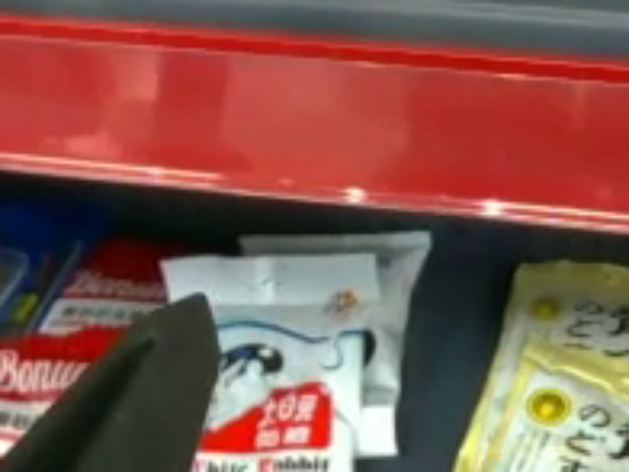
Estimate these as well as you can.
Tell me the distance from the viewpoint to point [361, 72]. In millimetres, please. I'd say 263 mm.
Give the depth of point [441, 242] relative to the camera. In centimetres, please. The depth is 77.2 cm.
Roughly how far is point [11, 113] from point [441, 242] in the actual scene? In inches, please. roughly 19.6 in
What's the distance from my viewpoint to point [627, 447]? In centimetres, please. Depth: 60.7 cm.
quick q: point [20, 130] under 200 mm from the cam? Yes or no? no
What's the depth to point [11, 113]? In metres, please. Its depth is about 0.307 m.
